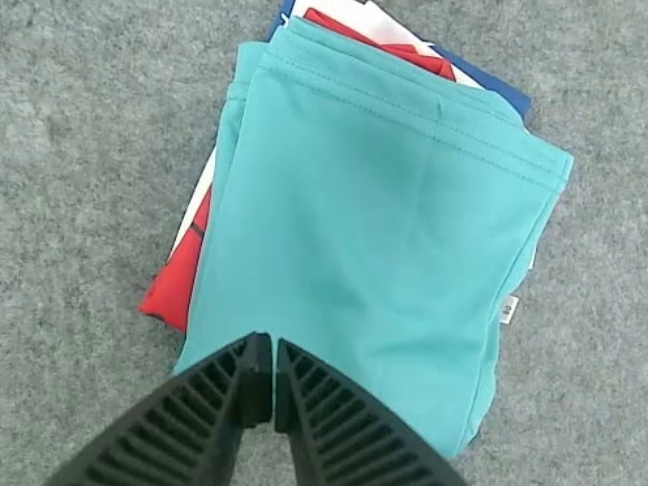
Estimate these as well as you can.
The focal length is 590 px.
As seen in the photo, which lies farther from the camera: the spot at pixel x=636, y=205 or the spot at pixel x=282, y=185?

The spot at pixel x=636, y=205.

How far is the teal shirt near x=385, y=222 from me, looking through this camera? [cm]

26.2 cm.

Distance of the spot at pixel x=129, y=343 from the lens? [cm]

28.6 cm.

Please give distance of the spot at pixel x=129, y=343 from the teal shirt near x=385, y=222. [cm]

13.8 cm.

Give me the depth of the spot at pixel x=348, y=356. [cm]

26.6 cm.

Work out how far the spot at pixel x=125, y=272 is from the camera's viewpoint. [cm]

28.8 cm.

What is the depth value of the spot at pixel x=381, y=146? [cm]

25.8 cm.

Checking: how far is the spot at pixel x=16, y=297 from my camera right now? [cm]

27.3 cm.

